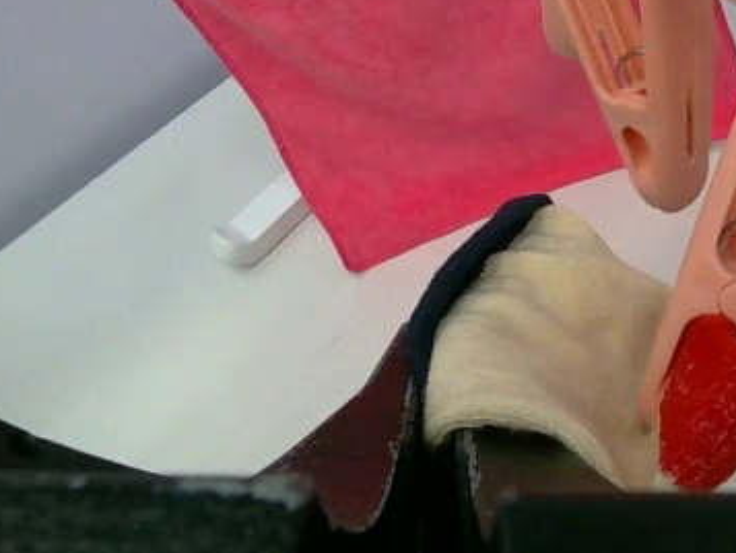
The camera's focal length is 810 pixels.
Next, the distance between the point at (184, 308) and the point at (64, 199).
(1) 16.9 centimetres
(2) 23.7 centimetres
2

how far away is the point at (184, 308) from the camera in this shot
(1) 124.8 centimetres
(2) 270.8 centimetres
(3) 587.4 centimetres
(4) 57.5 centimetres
4

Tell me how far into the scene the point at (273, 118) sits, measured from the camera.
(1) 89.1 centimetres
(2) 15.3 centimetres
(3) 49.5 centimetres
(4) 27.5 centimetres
3

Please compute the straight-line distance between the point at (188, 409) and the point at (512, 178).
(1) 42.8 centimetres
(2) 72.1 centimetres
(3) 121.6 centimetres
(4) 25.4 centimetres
4

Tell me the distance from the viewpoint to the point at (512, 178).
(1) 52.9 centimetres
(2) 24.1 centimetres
1

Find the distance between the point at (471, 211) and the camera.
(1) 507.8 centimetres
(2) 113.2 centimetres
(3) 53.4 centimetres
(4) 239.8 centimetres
3

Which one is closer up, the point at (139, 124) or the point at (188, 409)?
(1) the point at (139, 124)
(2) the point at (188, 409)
2

